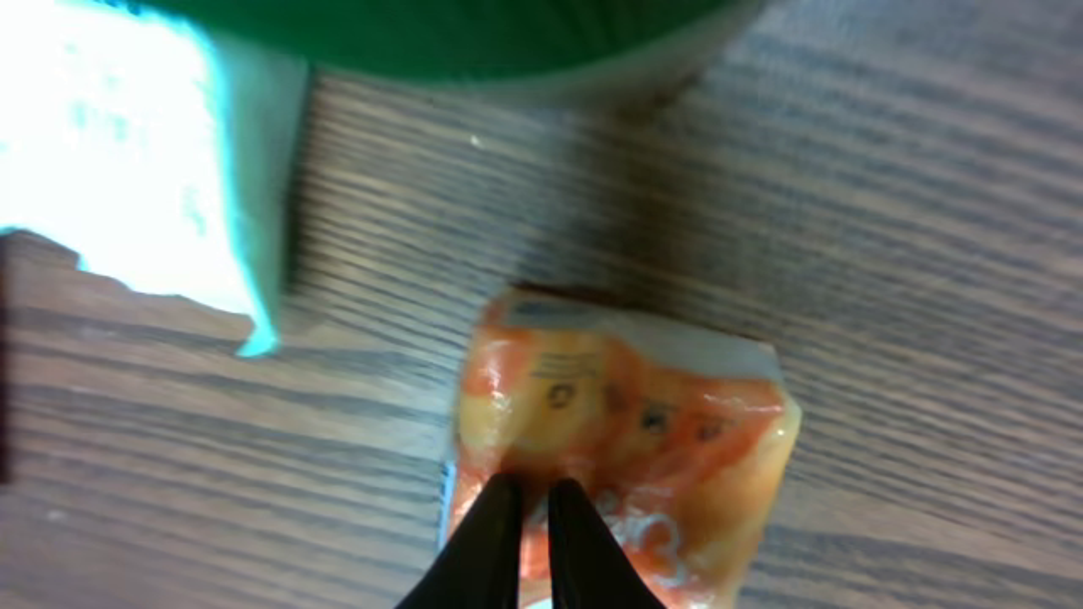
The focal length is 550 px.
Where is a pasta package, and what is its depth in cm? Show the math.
Pixel: (630, 400)
Opposite edges: (457, 434), (773, 498)
Span in pixels = sqrt((773 - 457)^2 + (498 - 434)^2) = 322 px
Real span ≈ 5.6 cm
Distance = focal length * real span / span in pixels = 550 * 5.6 / 322 = 9.6 cm
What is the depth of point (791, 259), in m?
0.096
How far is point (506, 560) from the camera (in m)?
0.067
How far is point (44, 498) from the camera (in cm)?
15.0
